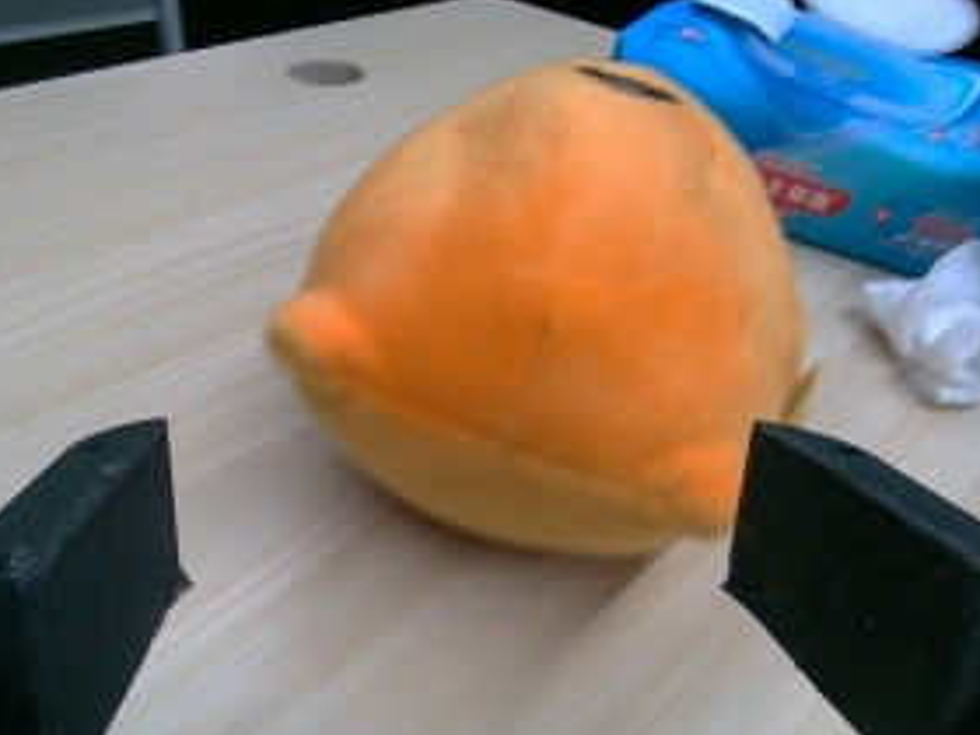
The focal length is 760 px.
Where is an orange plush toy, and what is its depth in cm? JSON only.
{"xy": [540, 327], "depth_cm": 15.0}
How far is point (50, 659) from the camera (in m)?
0.066
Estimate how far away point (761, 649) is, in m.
0.193
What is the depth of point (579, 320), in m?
0.150
